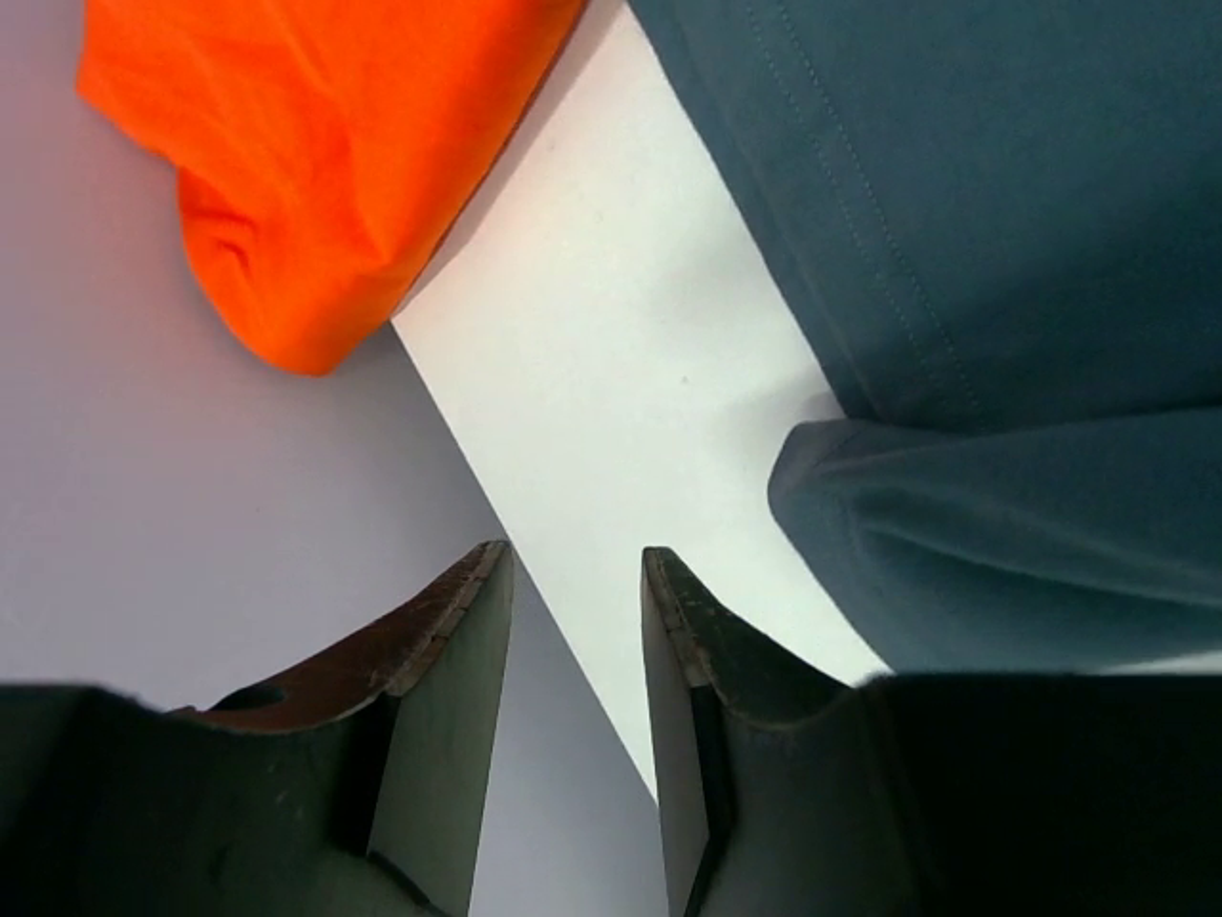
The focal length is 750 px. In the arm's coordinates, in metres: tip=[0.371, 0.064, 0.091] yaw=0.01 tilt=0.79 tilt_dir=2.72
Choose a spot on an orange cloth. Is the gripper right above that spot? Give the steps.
Orange cloth: at (329, 128)
Going straight down, the gripper lands at: (777, 422)
Error right in the image ≈ -0.156 m
Error up in the image ≈ 0.058 m
Image right, in the arm's axes = (cos(yaw), sin(yaw)) = (cos(0.01), sin(0.01)) = (1.000, 0.010)
Image up, in the arm's axes = (-sin(yaw), cos(yaw)) = (-0.010, 1.000)
Move = error right × image right + error up × image up = -0.156 × (1.000, 0.010) + 0.058 × (-0.010, 1.000) = (-0.157, 0.056) m
New position = tip + move = (0.371, 0.064) + (-0.157, 0.056) = (0.214, 0.120) m
Length of the move = √((-0.157)² + 0.056²) = 0.167 m
Lined up (within 0.02 m)? 0.167 ≥ 0.02, so no
